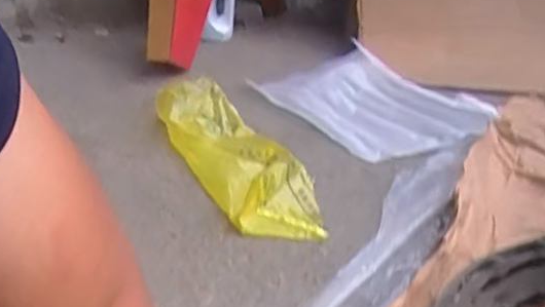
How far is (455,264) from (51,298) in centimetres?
61.1

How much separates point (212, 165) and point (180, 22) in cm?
114.4

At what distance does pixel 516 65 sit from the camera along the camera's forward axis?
840mm

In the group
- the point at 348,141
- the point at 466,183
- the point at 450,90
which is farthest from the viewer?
the point at 348,141

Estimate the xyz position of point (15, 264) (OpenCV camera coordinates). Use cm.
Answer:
(-9.1, 3.9, 23.0)

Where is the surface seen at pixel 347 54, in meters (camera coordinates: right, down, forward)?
(0.146, -0.193, 1.269)

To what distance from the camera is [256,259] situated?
0.89m

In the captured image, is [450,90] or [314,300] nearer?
[314,300]

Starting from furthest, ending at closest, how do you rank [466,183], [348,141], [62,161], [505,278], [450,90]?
[348,141]
[450,90]
[466,183]
[505,278]
[62,161]

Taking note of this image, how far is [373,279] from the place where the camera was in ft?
2.72

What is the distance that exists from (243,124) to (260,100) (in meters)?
0.07

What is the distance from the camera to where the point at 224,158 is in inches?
40.75

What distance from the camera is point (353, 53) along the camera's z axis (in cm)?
124.5

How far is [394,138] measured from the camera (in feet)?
3.50

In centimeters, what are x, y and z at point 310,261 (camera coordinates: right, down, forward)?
(5.0, 14.5, 87.1)

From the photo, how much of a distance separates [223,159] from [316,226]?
208 millimetres

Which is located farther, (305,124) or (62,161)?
(305,124)

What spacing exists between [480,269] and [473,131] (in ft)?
0.81

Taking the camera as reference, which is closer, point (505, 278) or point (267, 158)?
point (505, 278)

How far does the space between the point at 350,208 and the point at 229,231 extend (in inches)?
7.51

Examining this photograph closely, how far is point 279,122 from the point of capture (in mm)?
1174

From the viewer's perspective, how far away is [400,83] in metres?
1.05

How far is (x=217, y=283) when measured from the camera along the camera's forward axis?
0.85m
